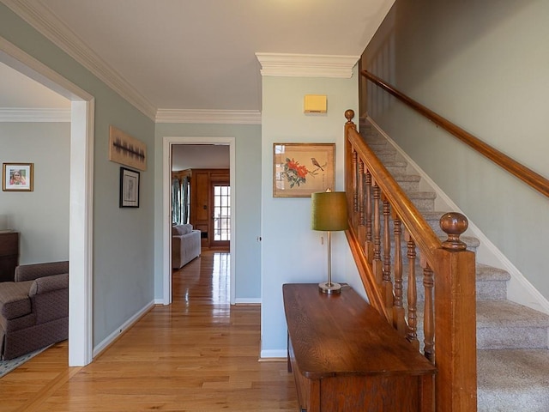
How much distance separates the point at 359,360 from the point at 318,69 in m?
2.09

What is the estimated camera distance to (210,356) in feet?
7.59

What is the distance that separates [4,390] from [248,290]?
2.27m

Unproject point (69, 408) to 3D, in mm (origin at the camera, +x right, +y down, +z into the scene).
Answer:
(-1279, 1263, 1729)

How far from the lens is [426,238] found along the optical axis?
43.5 inches

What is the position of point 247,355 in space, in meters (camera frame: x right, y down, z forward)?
(-0.23, 1.26, 2.33)

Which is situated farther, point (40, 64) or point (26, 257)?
point (26, 257)

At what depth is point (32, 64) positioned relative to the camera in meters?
1.70

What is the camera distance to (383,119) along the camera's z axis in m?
3.63

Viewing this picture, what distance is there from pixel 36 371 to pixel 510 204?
3614 mm

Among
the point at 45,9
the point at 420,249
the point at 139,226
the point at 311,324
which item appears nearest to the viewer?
the point at 420,249

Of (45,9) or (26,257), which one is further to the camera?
(26,257)

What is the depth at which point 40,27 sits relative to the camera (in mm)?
1761

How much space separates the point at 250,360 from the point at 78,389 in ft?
3.98

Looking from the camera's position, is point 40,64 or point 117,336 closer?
point 40,64

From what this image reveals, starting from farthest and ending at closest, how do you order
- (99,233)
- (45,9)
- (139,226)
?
(139,226)
(99,233)
(45,9)

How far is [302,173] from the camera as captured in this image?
2238 mm

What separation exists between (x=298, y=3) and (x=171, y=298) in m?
3.54

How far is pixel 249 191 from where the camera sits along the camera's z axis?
358cm

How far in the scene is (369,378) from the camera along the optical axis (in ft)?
3.35

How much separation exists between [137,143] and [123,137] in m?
0.32

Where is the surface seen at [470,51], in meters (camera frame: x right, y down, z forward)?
(1.53, -1.21, 2.16)

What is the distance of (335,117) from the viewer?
2271 mm
